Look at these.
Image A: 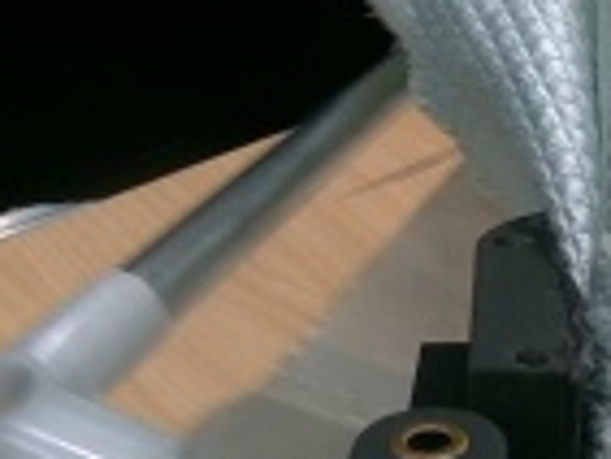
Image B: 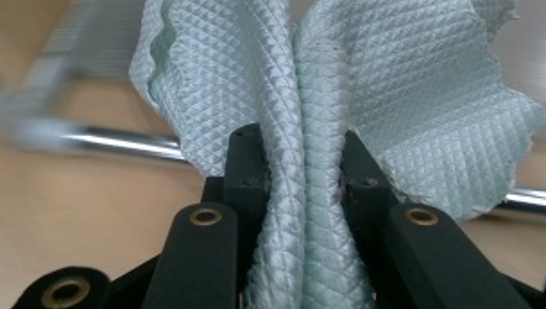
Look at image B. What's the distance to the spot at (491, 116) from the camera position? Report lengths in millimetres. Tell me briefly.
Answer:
99 millimetres.
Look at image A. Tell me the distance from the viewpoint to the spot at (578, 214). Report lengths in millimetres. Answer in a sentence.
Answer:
It's roughly 92 millimetres from the lens.
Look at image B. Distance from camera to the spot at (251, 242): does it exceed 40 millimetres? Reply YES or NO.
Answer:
YES
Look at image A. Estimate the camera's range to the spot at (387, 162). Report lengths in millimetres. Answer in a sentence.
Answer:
I'd estimate 512 millimetres.
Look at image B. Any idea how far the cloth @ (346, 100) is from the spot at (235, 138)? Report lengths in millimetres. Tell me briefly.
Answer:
Somewhere around 27 millimetres.
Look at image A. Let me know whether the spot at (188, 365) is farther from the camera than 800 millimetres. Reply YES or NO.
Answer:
NO
